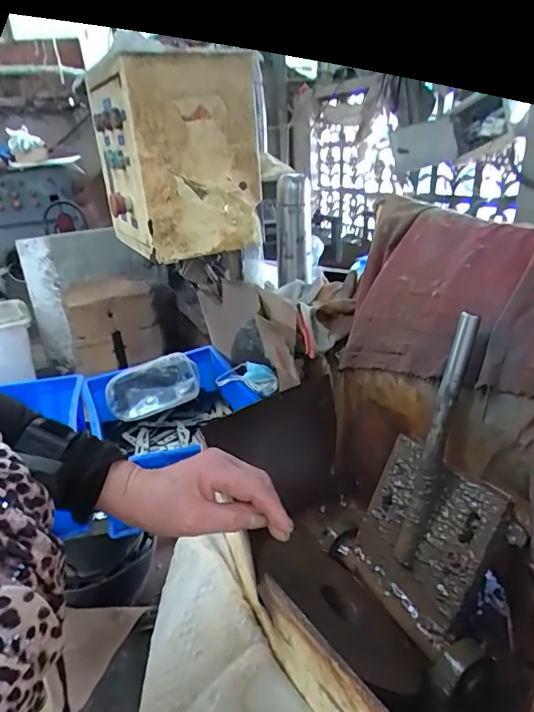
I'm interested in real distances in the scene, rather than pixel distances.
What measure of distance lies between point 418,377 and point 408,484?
0.125 metres

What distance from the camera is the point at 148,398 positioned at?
1.030 meters

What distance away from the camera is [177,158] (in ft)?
2.379

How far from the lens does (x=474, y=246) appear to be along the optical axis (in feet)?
1.874

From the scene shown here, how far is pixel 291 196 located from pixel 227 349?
33.6 cm

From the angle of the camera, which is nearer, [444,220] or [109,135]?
[444,220]

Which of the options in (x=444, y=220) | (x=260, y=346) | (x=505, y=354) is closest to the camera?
(x=505, y=354)

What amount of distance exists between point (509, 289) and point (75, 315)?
7.228 ft

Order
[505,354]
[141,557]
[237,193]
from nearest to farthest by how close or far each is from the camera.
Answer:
1. [505,354]
2. [237,193]
3. [141,557]

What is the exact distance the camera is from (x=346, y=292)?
80.6 cm

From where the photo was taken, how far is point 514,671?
1.692ft

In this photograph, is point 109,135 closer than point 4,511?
No

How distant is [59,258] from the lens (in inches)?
98.39

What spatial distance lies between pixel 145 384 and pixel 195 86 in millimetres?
577

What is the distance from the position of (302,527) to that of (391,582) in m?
0.177

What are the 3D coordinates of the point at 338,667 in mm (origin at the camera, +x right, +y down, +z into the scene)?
(50, 217, 336)

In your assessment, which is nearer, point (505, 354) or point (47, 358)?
point (505, 354)

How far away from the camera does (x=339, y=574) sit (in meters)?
0.599

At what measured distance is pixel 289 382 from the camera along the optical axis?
0.772 metres

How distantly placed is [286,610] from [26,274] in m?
2.578

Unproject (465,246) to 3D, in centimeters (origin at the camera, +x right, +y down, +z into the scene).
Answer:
(23.8, -13.2, 58.1)

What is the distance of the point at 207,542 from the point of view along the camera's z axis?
23.29 inches

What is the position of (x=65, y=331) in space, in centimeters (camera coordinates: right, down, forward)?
(-106.6, -12.8, 255.4)
